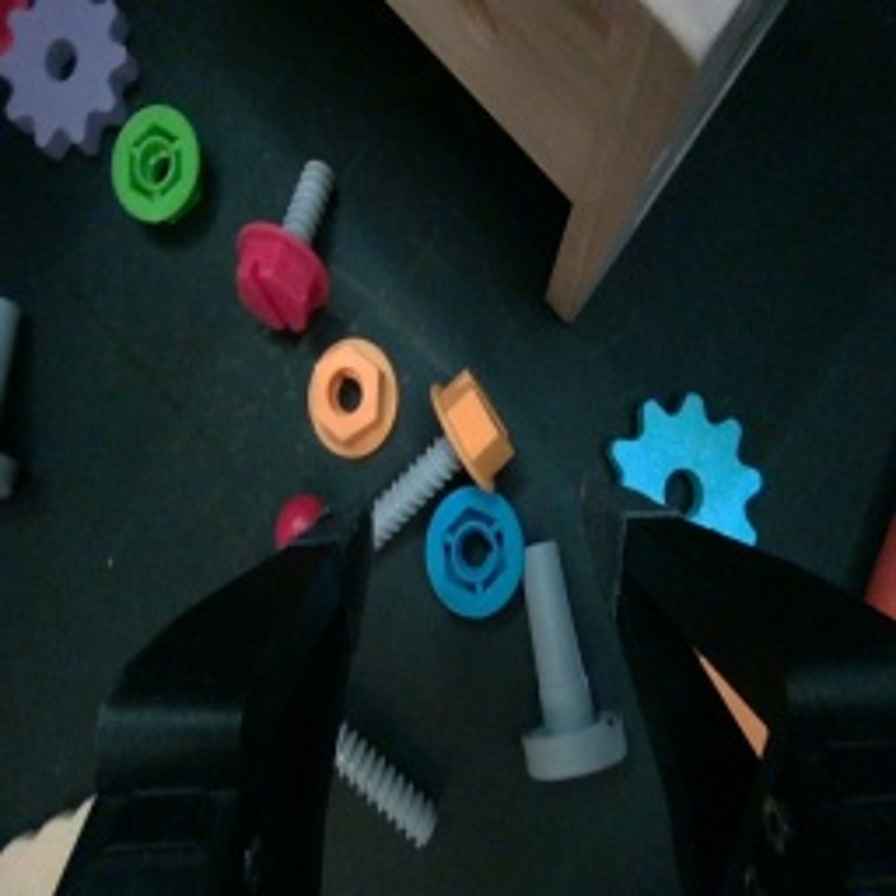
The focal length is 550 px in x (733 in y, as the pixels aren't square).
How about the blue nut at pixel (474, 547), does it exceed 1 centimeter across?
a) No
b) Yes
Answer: b
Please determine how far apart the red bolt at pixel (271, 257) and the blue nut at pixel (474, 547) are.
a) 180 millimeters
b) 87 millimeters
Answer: b
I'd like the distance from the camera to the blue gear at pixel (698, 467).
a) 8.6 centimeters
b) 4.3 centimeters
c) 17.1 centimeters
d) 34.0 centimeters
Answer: c
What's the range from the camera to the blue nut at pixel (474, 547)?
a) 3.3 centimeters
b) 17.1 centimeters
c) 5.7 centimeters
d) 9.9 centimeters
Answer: b
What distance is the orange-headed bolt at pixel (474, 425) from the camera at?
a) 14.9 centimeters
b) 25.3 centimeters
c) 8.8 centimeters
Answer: a
